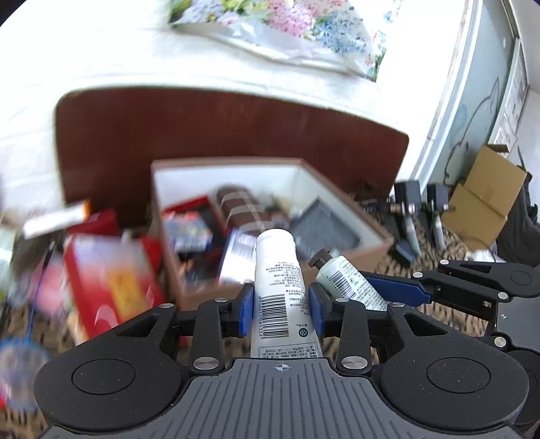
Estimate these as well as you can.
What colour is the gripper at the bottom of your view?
The gripper is black.
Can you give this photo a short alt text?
A black robotic gripper holds a white item with a barcode in front of a box of assorted items.
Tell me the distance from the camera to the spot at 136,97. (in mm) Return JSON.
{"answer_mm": 292}
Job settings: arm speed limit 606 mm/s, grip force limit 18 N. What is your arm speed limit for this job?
606 mm/s
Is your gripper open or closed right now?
Closed on a white object
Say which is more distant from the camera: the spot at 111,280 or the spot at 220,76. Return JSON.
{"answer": "spot at 220,76"}
